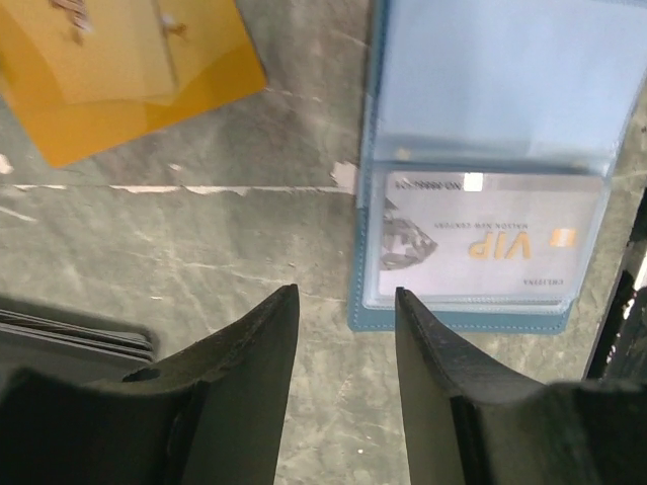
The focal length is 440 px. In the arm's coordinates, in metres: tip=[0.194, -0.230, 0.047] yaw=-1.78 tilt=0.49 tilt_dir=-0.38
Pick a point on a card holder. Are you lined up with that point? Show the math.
Card holder: pixel (506, 78)
Where the gripper would land: (342, 250)
Offset right in the picture ≈ 0.058 m
Offset up in the picture ≈ 0.070 m
Picture right, in the arm's axes = (cos(yaw), sin(yaw)) = (cos(-1.78), sin(-1.78)) = (-0.208, -0.978)
Picture up, in the arm's axes = (-sin(yaw), cos(yaw)) = (0.978, -0.208)
Move = offset right * picture right + offset up * picture up = 0.058 * (-0.208, -0.978) + 0.070 * (0.978, -0.208) = (0.056, -0.071) m
Target = tip + move = (0.194, -0.230) + (0.056, -0.071) = (0.250, -0.301) m
Length of the move = sqrt(0.056^2 + (-0.071)^2) = 0.090 m
Lined up (within 0.02 m)? 0.090 >= 0.02, so no
